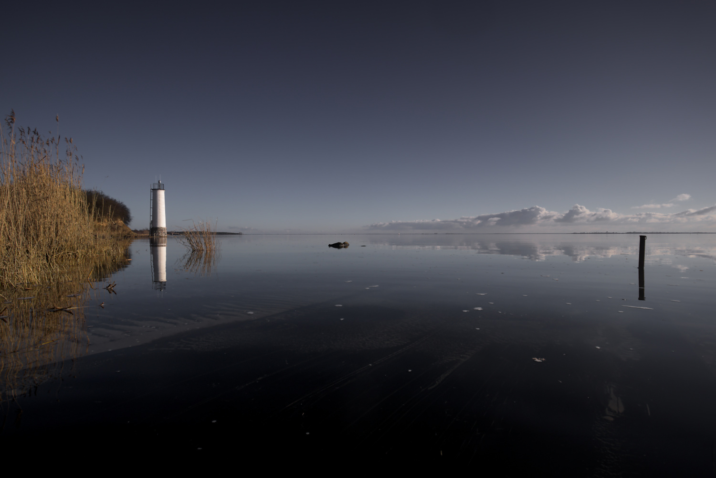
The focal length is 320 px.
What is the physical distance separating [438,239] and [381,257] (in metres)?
35.4

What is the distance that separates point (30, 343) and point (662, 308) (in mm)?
7714

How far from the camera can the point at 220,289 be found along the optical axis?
6098 mm

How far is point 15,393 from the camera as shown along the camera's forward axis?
212cm

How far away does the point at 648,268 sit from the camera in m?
9.12

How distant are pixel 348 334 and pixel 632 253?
59.0ft

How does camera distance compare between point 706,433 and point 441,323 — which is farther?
point 441,323

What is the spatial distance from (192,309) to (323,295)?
205 centimetres

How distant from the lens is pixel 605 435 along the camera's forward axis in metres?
1.77

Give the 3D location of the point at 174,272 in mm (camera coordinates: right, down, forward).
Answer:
(-4919, 891, 8531)

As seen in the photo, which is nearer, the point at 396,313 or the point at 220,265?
the point at 396,313

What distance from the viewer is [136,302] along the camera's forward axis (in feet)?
16.1

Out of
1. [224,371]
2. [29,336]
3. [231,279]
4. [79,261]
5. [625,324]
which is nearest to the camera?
[224,371]

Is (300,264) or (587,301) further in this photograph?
(300,264)

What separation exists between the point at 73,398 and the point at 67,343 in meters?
1.40

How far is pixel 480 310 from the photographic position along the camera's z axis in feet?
14.8

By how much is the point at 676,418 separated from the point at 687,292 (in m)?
5.57

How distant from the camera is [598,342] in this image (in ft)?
10.6

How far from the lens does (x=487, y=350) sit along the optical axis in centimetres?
302

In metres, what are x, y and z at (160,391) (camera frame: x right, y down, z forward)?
(-1.37, 1.06, 2.20)

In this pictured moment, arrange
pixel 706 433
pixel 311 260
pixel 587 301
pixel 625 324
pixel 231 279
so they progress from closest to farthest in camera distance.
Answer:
1. pixel 706 433
2. pixel 625 324
3. pixel 587 301
4. pixel 231 279
5. pixel 311 260

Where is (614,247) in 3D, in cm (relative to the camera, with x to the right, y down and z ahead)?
(1714, 59, 2125)

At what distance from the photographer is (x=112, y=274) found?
7984mm
